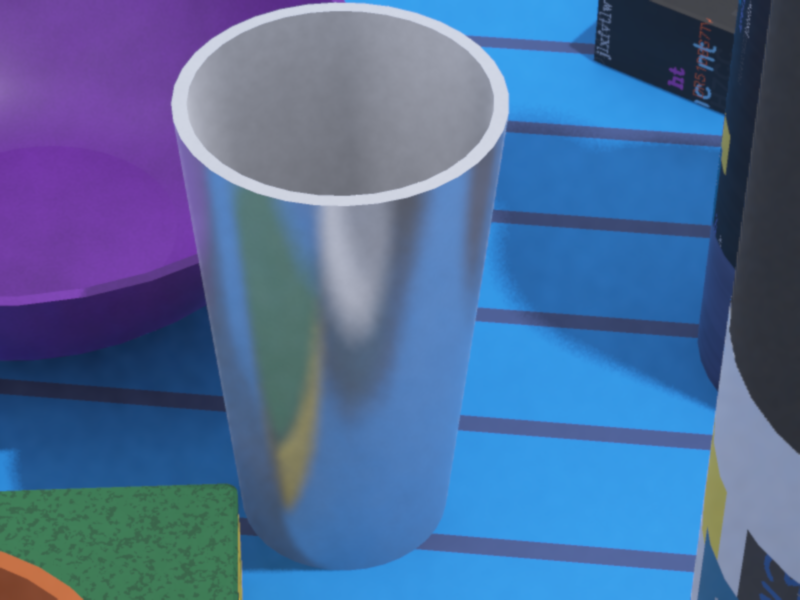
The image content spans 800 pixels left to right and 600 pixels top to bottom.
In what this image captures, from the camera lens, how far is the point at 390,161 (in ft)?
1.719

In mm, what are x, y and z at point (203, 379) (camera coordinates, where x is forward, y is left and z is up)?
(586, 48, -20)

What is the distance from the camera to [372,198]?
457mm

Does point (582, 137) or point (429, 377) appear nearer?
point (429, 377)

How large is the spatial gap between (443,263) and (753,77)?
9.2 cm

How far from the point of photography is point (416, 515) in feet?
1.755

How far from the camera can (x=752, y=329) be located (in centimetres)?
35.4

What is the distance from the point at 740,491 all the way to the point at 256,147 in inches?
7.03

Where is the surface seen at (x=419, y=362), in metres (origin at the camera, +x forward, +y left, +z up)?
(0.495, -0.004, -0.013)

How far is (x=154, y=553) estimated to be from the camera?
19.74 inches

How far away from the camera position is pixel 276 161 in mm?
521

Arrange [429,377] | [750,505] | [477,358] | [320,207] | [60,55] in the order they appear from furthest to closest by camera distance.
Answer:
[60,55] > [477,358] > [429,377] > [320,207] > [750,505]

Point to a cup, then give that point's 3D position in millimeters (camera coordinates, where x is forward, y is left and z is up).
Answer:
(342, 275), at (469, 11, 5)

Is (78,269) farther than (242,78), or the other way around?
(78,269)

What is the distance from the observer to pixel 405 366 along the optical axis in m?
0.494

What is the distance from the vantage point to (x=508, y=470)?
0.563 metres

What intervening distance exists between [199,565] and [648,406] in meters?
0.134

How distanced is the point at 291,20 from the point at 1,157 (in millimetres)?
166
